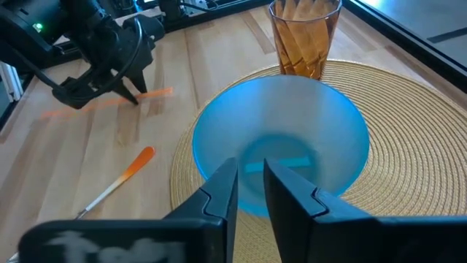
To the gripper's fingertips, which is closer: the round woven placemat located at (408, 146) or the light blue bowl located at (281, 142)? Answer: the light blue bowl
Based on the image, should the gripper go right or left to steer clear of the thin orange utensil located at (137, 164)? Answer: right
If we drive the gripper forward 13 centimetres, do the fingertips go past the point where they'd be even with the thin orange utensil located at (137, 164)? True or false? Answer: false
